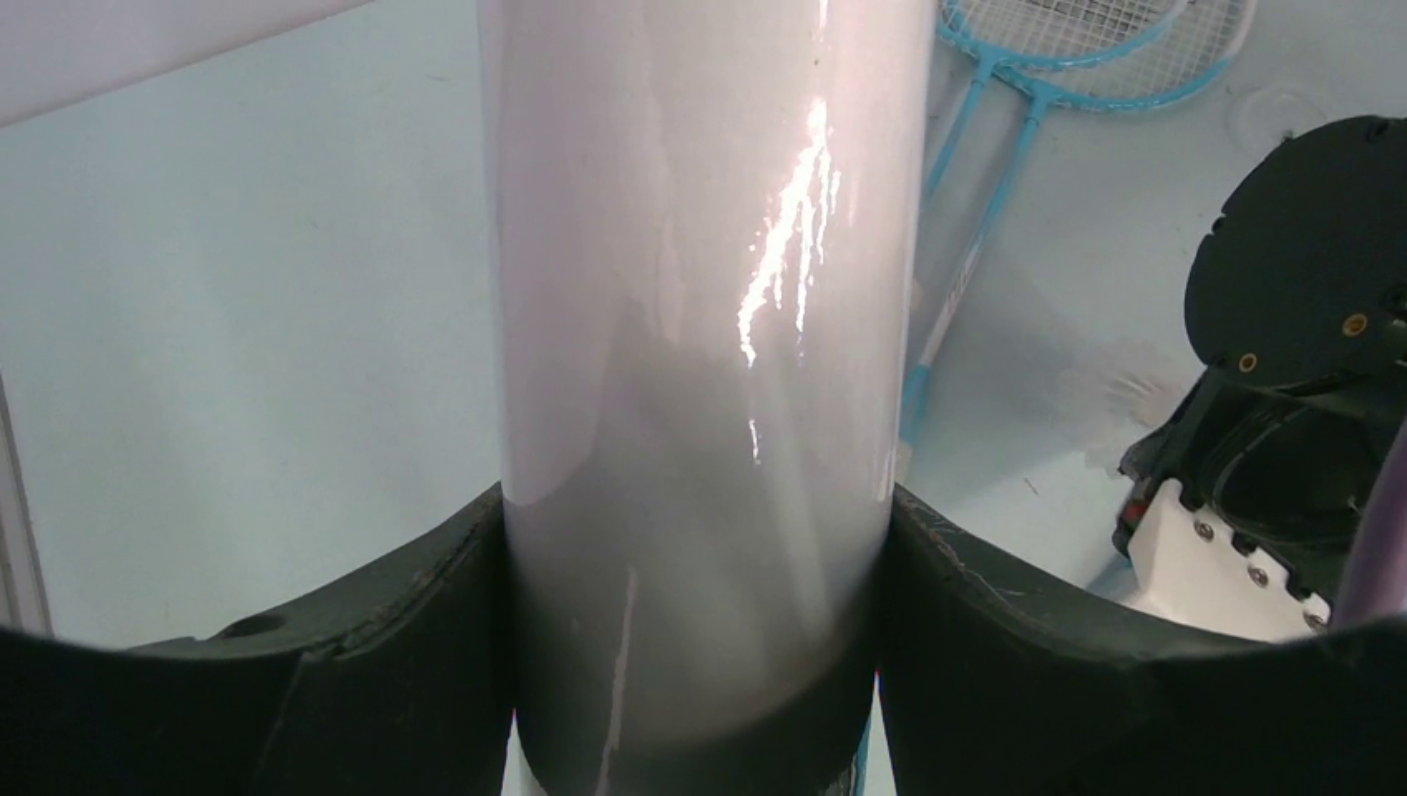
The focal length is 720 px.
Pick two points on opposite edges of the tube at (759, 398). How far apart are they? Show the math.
Physical size ≈ 5.4 cm
Endpoints: (503, 398), (898, 398)
Apparent size = 898 − 503 = 395 px
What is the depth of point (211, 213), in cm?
41.9
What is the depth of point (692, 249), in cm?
8.0
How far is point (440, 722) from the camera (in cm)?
8.9
